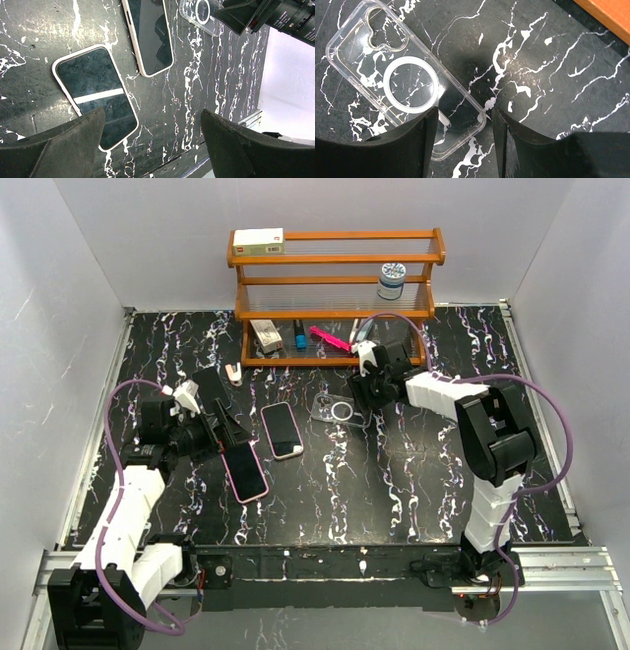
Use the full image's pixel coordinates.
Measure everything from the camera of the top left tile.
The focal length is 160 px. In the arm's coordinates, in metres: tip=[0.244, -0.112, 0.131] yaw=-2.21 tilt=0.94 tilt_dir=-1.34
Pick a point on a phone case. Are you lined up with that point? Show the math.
Phone case: at (201, 12)
Spot straight below the gripper: (103, 91)
Error right in the image ≈ 0.234 m
Error up in the image ≈ 0.141 m
Image right, in the arm's axes = (cos(yaw), sin(yaw)) = (cos(-2.21), sin(-2.21)) = (-0.597, -0.803)
Image up, in the arm's axes = (-sin(yaw), cos(yaw)) = (0.803, -0.597)
Move = error right · image right + error up · image up = 0.234 · (-0.597, -0.803) + 0.141 · (0.803, -0.597) = (-0.026, -0.272) m
Goal = tip + move = (0.244, -0.112) + (-0.026, -0.272) = (0.218, -0.384) m
Length of the move = √((-0.026)² + (-0.272)²) = 0.273 m
Lined up (within 0.02 m)? 0.273 ≥ 0.02, so no
